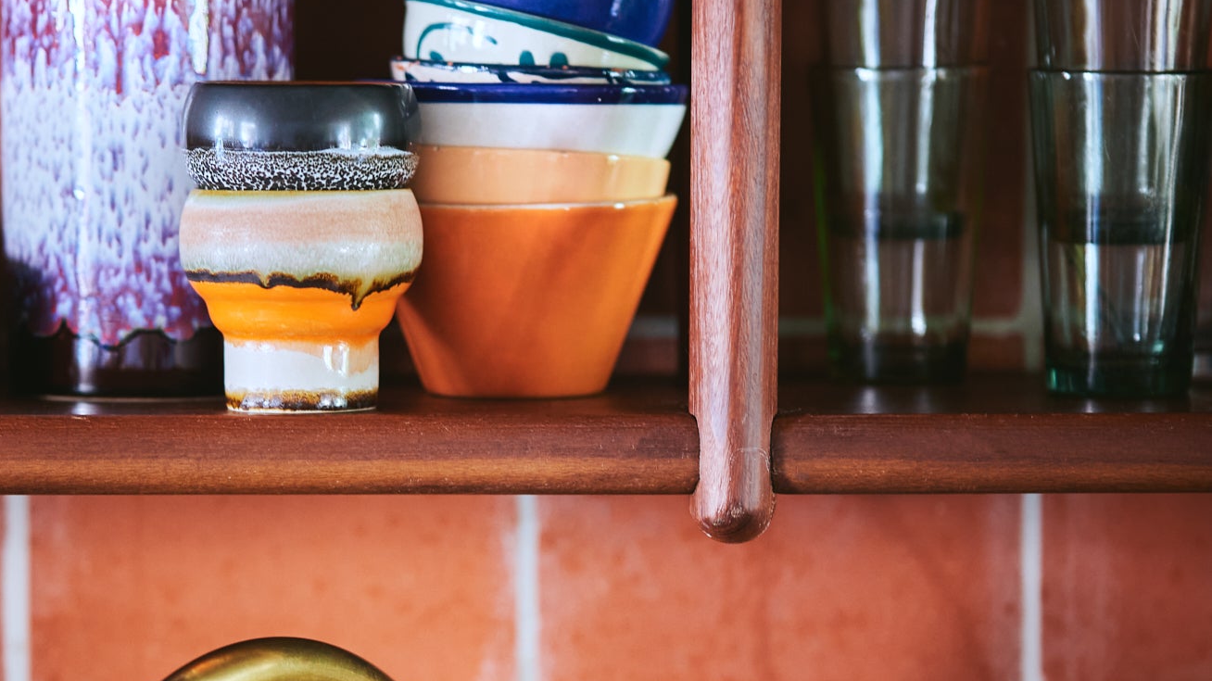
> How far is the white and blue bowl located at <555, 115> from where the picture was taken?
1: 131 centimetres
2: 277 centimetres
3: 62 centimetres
1: 131 centimetres
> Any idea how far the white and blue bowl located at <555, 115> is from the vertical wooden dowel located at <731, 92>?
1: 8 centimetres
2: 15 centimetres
1: 8 centimetres
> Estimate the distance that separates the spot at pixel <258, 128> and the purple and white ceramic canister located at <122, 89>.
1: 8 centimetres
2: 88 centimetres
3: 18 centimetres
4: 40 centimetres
1: 8 centimetres
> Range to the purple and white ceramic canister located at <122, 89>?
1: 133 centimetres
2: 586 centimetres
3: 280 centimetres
1: 133 centimetres
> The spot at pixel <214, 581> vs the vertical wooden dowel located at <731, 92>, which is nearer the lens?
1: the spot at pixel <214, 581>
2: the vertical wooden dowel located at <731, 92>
2: the vertical wooden dowel located at <731, 92>
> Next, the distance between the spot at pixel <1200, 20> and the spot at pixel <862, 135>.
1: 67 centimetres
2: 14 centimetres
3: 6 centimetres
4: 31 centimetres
2: 14 centimetres
